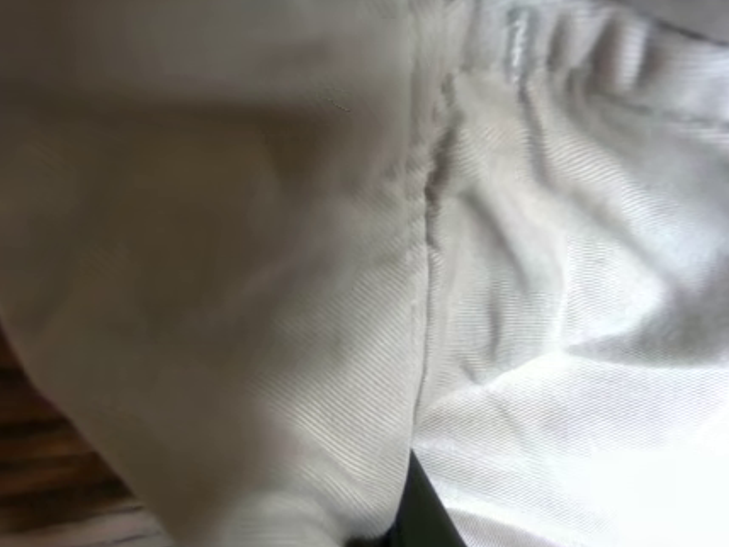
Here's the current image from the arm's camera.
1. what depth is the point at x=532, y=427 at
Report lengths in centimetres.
12.9 cm.
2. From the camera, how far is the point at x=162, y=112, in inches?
3.4 in.
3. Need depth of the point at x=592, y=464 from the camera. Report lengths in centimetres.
13.6 cm.
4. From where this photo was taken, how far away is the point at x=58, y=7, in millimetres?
76 mm.
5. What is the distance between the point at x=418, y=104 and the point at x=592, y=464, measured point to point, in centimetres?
9.7 cm.
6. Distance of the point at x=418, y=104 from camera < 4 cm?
No.
